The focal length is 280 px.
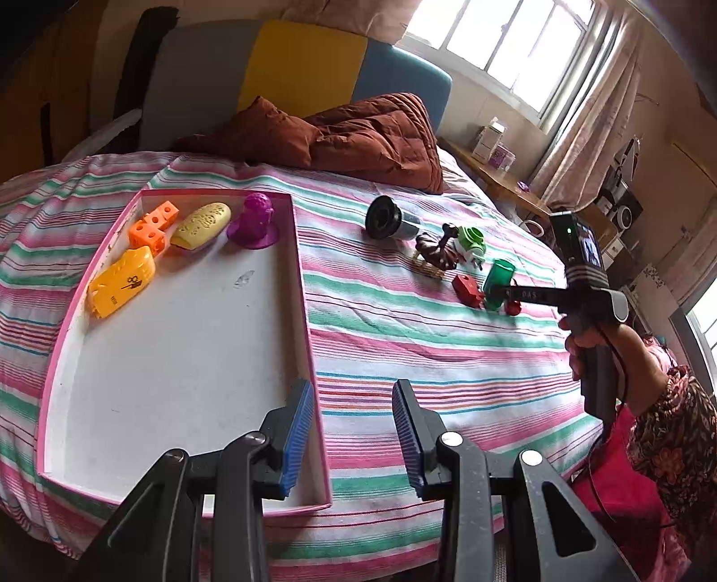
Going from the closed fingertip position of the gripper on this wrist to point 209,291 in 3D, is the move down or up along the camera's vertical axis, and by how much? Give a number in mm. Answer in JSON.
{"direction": "up", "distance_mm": 52}

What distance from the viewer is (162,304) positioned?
0.185 m

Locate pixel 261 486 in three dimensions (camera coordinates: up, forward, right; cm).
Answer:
(-4.9, 6.4, -2.6)

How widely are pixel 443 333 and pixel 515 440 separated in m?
0.136

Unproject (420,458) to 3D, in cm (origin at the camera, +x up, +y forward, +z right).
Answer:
(-4.3, 7.1, 2.0)

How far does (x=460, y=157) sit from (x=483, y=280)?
93.4 cm

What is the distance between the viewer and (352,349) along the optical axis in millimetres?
224

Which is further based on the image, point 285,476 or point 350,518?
point 350,518

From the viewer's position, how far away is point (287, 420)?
0.089m

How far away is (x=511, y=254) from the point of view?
49.8cm

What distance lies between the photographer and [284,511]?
10.8cm

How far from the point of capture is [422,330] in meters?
0.270

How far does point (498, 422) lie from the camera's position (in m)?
0.222

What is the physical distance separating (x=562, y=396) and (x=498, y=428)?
0.157 metres

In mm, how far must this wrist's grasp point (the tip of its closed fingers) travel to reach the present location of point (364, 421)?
69

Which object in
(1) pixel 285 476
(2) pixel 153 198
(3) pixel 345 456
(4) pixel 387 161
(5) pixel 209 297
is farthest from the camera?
(4) pixel 387 161

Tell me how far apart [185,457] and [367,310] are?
8.22 inches

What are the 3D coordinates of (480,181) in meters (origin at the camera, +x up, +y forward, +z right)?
(0.518, 0.911, 0.503)

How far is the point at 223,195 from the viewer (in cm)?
26.3

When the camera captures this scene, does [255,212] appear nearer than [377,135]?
Yes

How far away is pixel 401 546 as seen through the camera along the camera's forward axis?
0.134 metres

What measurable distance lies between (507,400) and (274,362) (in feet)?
0.755

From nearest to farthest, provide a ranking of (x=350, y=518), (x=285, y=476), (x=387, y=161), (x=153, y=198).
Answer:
(x=285, y=476), (x=350, y=518), (x=153, y=198), (x=387, y=161)

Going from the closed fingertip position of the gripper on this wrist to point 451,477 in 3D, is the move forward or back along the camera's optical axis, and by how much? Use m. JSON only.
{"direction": "back", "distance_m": 0.066}

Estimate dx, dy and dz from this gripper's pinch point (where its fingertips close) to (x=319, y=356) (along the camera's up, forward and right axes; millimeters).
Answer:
(1, 78, -25)

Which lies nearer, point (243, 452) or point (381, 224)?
point (243, 452)

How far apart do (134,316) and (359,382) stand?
0.621 feet
